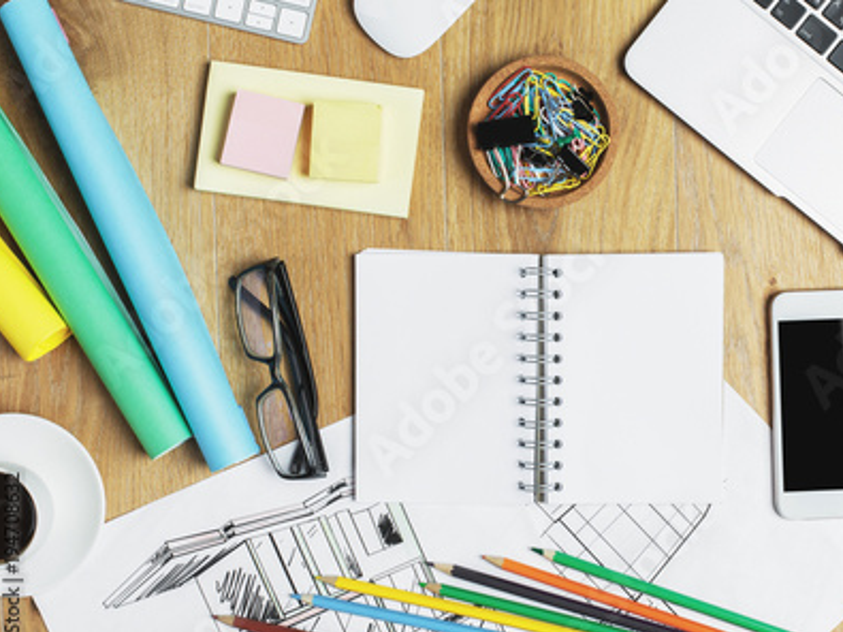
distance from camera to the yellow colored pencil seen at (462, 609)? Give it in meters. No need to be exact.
0.65
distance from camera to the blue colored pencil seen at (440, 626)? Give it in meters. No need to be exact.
0.65
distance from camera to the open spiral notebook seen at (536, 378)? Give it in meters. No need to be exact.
0.65
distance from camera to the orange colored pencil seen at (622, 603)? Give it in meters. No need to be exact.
0.65
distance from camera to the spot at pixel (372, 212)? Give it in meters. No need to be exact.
0.64
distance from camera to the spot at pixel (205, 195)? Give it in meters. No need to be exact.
0.64
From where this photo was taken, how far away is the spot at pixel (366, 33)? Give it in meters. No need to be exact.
0.63
